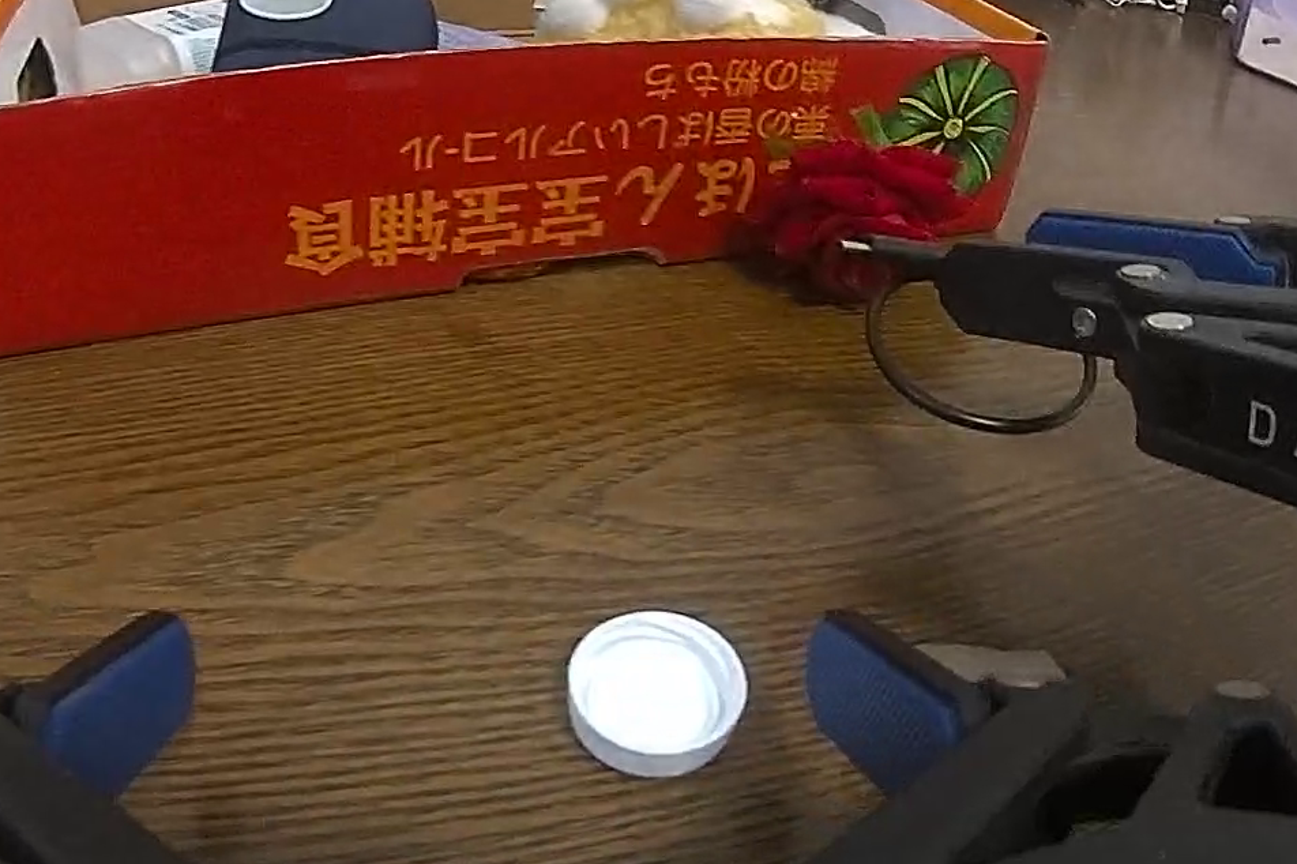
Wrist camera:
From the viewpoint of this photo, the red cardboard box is 9 inches away.
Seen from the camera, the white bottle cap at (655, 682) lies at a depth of 7 inches.
